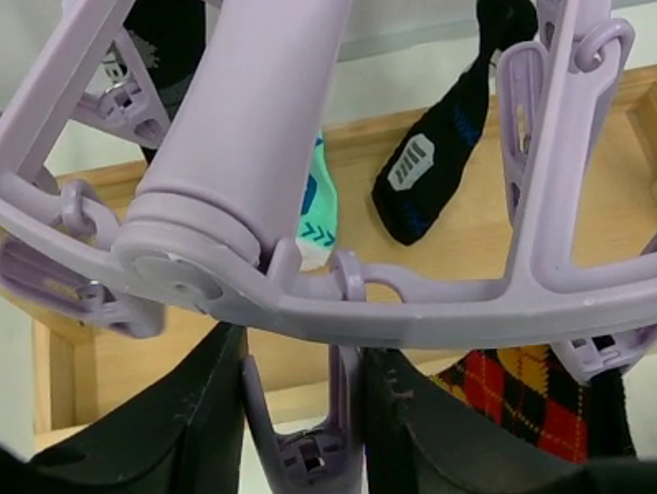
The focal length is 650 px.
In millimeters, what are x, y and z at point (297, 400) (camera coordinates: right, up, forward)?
(-23, -113, 473)

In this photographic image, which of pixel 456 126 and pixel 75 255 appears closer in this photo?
pixel 75 255

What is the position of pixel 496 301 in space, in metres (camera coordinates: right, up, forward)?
(0.028, -0.009, 0.109)

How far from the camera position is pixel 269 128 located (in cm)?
11.3

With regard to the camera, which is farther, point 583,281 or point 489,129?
point 489,129

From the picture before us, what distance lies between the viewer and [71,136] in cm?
63.5

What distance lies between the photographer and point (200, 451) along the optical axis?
75 mm

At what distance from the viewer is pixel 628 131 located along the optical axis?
1.976 ft

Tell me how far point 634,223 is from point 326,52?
0.52m

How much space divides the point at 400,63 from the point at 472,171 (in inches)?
5.71

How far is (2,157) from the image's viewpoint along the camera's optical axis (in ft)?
0.41

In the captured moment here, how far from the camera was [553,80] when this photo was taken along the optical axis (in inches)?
5.15

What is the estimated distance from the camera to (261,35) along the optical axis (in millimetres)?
117

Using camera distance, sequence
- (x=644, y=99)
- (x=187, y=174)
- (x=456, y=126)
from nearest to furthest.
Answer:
(x=187, y=174) → (x=456, y=126) → (x=644, y=99)

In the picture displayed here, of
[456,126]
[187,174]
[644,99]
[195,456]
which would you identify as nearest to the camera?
[195,456]

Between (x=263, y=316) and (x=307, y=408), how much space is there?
381mm

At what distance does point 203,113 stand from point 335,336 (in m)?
0.05

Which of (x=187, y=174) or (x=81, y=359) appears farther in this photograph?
(x=81, y=359)

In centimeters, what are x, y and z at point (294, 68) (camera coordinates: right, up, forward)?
(-0.6, 3.2, 11.7)

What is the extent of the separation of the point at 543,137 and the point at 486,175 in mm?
480

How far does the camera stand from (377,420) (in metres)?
0.09

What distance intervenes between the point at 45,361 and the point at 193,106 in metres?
0.44

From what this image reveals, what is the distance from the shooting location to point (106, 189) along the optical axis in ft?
1.84
